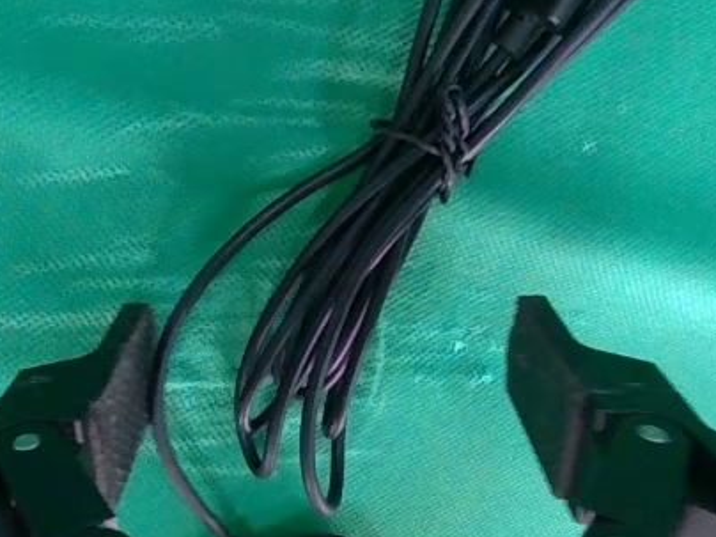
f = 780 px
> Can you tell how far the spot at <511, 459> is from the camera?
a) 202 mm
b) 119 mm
a)
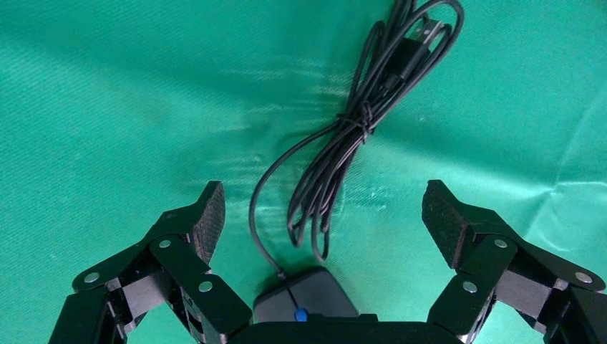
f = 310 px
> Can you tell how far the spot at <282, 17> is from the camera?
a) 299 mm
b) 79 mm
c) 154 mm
c)
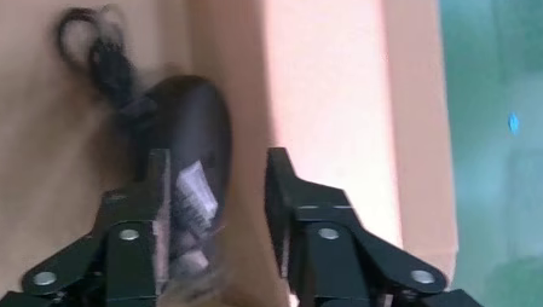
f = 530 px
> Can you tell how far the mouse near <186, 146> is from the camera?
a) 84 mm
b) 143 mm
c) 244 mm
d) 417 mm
c)
